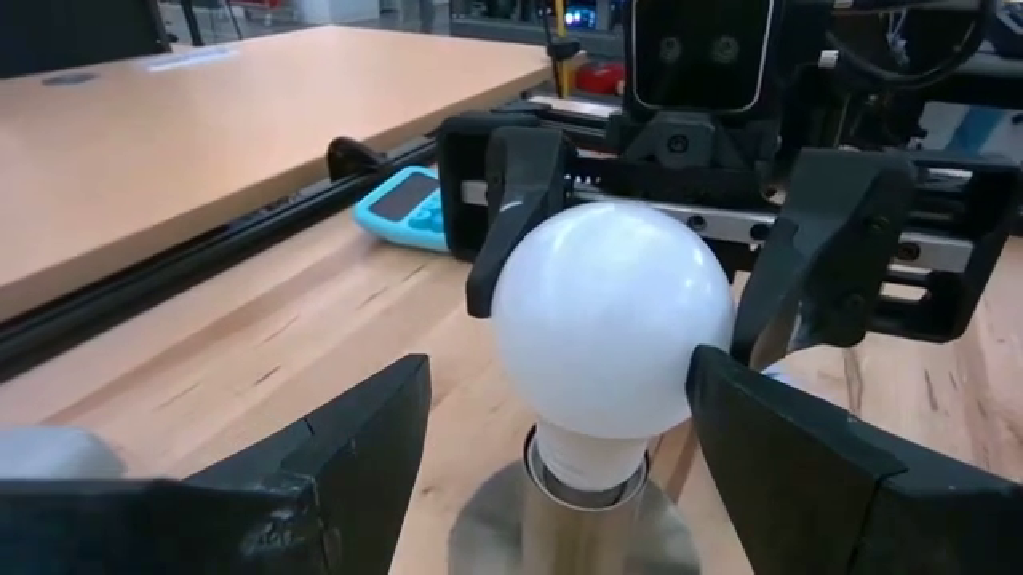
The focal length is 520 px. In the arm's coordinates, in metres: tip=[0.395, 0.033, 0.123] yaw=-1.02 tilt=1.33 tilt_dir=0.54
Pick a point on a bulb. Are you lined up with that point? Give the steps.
Bulb: pixel (613, 294)
Spot straight below the gripper: (560, 410)
Error right in the image ≈ 0.011 m
Error up in the image ≈ 0.013 m
Image right, in the arm's axes = (cos(yaw), sin(yaw)) = (cos(-1.02), sin(-1.02)) = (0.523, -0.852)
Image up, in the arm's axes = (-sin(yaw), cos(yaw)) = (0.852, 0.523)
Move = error right × image right + error up × image up = 0.011 × (0.523, -0.852) + 0.013 × (0.852, 0.523) = (0.017, -0.003) m
New position = tip + move = (0.395, 0.033) + (0.017, -0.003) = (0.412, 0.030) m
Distance to move = √(0.017² + (-0.003)²) = 0.017 m
Lined up (within 0.02 m)? 0.017 < 0.02, so yes
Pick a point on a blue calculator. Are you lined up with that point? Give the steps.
Blue calculator: pixel (400, 216)
Spot straight below the gripper: (560, 410)
Error right in the image ≈ -0.101 m
Error up in the image ≈ 0.299 m
Image right, in the arm's axes = (cos(yaw), sin(yaw)) = (cos(-1.02), sin(-1.02)) = (0.523, -0.852)
Image up, in the arm's axes = (-sin(yaw), cos(yaw)) = (0.852, 0.523)
Move = error right × image right + error up × image up = -0.101 × (0.523, -0.852) + 0.299 × (0.852, 0.523) = (0.202, 0.242) m
New position = tip + move = (0.395, 0.033) + (0.202, 0.242) = (0.597, 0.275) m
Distance to move = √(0.202² + 0.242²) = 0.315 m
Lined up (within 0.02 m)? 0.315 ≥ 0.02, so no
